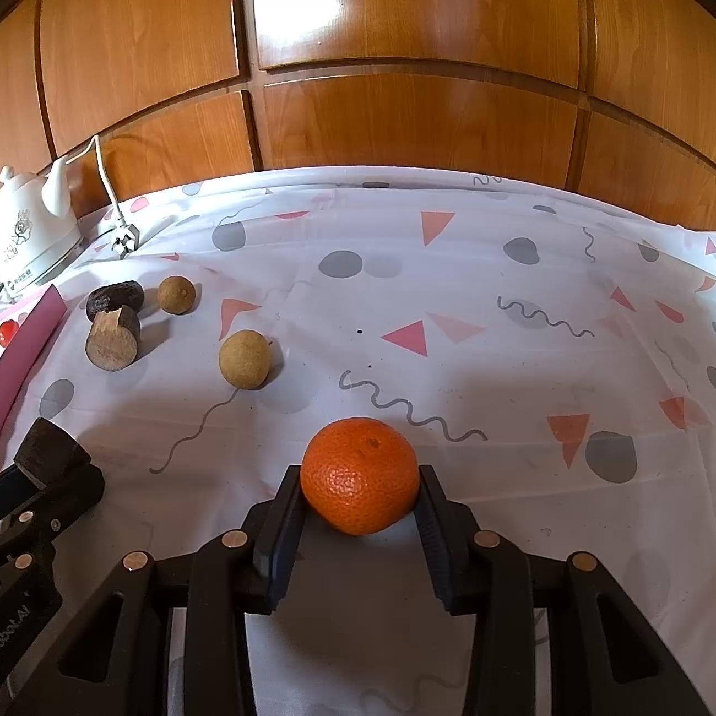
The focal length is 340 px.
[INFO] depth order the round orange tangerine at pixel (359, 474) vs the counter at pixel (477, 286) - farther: the counter
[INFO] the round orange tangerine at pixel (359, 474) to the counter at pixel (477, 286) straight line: 161 millimeters
